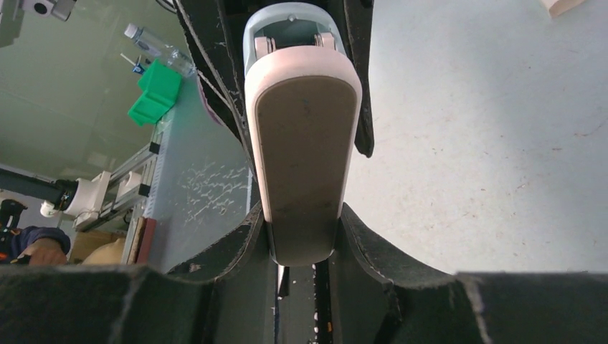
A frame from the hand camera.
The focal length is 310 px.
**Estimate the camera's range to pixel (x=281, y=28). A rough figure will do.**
8 centimeters

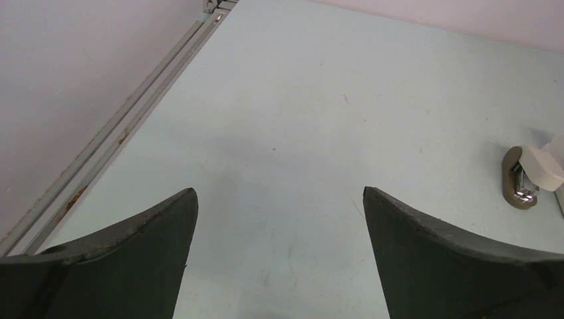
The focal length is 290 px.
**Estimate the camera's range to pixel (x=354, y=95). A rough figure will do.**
36 centimeters

